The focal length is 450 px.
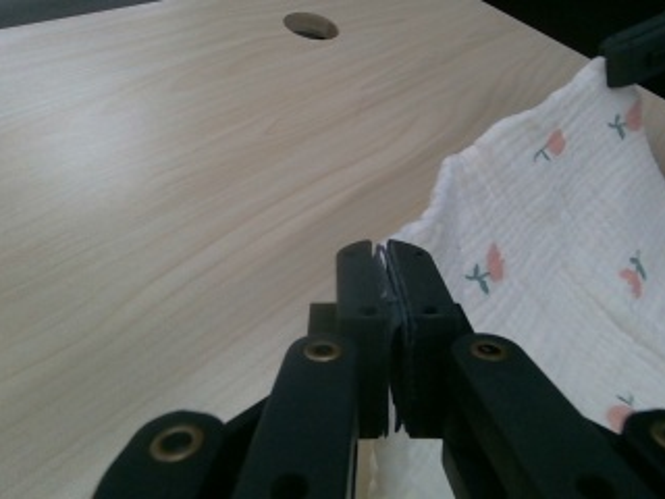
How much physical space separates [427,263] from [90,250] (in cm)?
17.4

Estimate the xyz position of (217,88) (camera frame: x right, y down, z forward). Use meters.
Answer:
(-0.079, -0.111, 0.311)

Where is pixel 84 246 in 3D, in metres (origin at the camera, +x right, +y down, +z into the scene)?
(-0.116, -0.001, 0.212)

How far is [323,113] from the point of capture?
0.318 metres

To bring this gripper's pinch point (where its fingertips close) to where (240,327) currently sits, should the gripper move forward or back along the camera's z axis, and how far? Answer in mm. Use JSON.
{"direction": "forward", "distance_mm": 88}

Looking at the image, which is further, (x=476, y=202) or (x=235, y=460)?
(x=476, y=202)

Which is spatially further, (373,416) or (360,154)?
(360,154)

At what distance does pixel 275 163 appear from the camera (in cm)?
27.4

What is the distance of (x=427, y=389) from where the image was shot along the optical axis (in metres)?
0.079

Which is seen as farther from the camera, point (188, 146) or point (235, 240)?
point (188, 146)

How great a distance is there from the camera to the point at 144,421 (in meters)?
0.169

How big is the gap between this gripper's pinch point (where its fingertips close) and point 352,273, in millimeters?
18

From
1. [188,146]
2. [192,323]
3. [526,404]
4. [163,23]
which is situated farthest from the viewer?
[163,23]

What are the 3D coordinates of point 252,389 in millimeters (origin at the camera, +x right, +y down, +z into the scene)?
(-33, 57, 185)

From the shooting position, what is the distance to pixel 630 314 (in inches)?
9.66

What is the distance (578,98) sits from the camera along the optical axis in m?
0.253

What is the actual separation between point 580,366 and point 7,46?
0.391m

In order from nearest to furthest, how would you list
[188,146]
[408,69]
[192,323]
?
[192,323]
[188,146]
[408,69]

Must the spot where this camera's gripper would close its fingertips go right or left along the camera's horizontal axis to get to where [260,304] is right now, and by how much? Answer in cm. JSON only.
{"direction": "left", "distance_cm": 4.4}

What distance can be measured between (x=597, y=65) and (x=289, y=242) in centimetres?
20.5

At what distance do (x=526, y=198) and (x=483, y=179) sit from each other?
1.47 inches

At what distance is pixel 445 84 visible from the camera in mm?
381

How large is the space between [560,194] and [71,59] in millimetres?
320

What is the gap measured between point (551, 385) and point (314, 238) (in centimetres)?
18.7

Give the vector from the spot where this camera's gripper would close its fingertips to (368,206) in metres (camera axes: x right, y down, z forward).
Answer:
(0.011, -0.033, 0.154)

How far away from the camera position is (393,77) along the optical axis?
1.209 feet

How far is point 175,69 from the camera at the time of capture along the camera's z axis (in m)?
0.314
